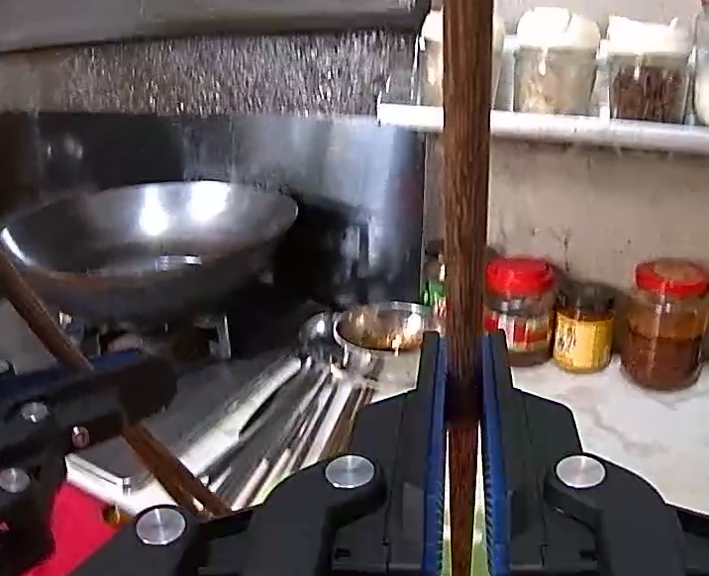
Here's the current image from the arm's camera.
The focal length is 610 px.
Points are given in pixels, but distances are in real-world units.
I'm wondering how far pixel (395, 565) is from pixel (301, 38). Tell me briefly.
It's about 74.0 cm.
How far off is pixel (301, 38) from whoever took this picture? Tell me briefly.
Close to 71.9 cm.
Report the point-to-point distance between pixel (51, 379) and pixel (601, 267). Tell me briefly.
63.4 cm
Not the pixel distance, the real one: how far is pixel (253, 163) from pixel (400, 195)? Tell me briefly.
21.6 cm or so.
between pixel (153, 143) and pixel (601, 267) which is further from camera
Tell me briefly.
It would be pixel (153, 143).
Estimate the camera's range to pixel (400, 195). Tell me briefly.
Maybe 73.2 cm.
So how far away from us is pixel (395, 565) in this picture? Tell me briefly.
About 6.8 cm from the camera.
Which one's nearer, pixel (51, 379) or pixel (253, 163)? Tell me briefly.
I'd say pixel (51, 379).
